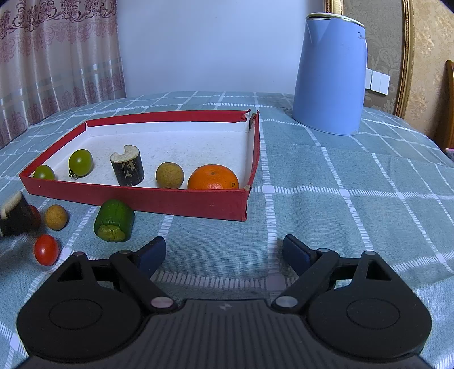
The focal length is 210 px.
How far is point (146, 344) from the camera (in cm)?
3.8
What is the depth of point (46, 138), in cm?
39.4
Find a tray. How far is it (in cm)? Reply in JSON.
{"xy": [136, 197], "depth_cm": 17.6}
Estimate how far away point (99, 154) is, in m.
0.286
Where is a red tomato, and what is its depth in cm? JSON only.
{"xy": [46, 250], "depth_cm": 12.7}
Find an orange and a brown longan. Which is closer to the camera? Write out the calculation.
Orange: pixel (212, 177), depth ≈ 17.7 cm
Brown longan: pixel (169, 175), depth ≈ 19.9 cm
Comparison: 17.7 < 19.9
Closer to the camera: orange
